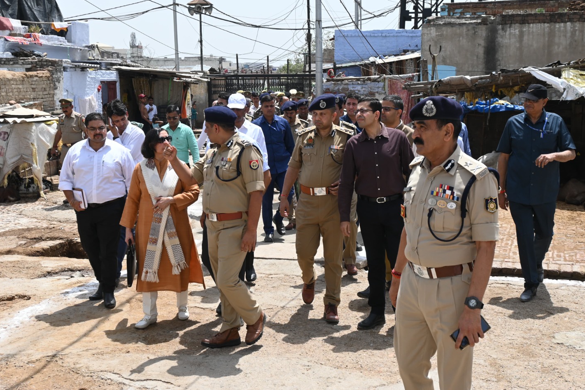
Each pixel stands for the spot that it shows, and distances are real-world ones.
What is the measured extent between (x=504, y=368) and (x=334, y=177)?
2130 mm

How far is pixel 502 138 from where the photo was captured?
19.3 ft

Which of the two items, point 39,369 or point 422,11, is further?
point 422,11

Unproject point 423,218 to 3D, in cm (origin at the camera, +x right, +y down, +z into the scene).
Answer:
(67, 12, 301)

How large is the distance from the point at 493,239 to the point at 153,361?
2.87m

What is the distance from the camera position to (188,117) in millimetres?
25757

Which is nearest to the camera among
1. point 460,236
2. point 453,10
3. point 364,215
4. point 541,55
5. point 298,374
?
point 460,236

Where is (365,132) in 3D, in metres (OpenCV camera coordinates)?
(0.63, -0.54, 5.07)

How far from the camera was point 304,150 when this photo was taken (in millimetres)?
5505

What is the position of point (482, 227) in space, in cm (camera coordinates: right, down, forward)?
(91, 16, 285)

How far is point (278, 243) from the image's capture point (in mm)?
8369

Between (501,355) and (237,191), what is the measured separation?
239 cm

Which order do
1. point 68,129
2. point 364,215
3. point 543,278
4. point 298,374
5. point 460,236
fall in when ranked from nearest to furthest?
point 460,236
point 298,374
point 364,215
point 543,278
point 68,129

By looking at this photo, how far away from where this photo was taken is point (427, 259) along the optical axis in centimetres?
297

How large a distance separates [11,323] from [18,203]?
6921 mm

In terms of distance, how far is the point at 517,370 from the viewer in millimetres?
4250

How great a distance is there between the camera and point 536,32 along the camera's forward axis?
1895 cm

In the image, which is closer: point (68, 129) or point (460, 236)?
point (460, 236)

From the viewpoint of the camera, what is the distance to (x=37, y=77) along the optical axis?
16811mm

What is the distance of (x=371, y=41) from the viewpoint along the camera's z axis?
28951mm

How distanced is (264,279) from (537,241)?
116 inches

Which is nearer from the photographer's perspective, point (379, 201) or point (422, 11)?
point (379, 201)

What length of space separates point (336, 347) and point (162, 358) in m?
1.38
